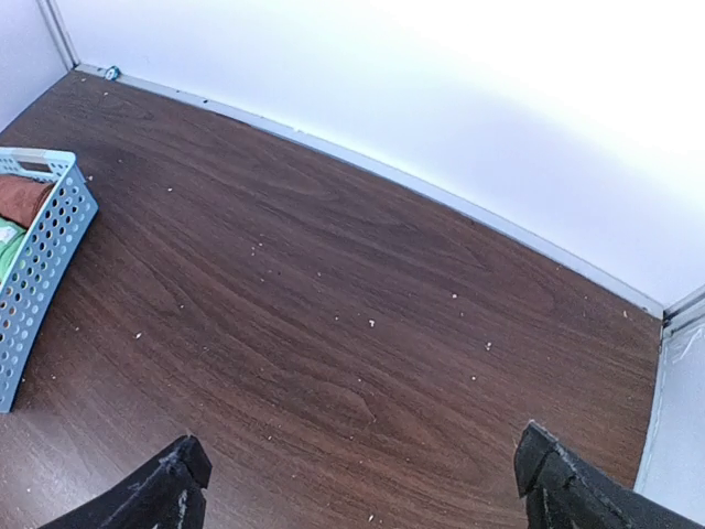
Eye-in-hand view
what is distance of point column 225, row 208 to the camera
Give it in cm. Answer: 39.0 centimetres.
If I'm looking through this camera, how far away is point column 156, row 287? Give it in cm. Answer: 33.8 centimetres.
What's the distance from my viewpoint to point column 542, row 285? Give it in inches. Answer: 14.5 inches.
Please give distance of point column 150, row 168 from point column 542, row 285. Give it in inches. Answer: 19.1 inches.
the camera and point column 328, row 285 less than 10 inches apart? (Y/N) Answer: N.
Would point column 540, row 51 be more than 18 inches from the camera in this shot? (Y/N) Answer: N.
